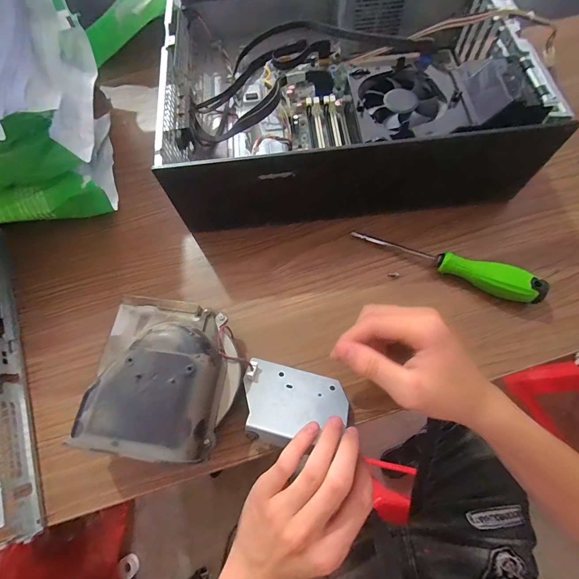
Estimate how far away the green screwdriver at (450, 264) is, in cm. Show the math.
Edge pixels: (351, 236), (549, 285)
Physical span across the line of sight: about 20.3 cm
Apparent span = sqrt((549 - 351)^2 + (285 - 236)^2) = 204 px
Focal length: about 320 px
Depth = focal length * physical span / apparent span = 320 * 20.3 / 204 = 31.8 cm
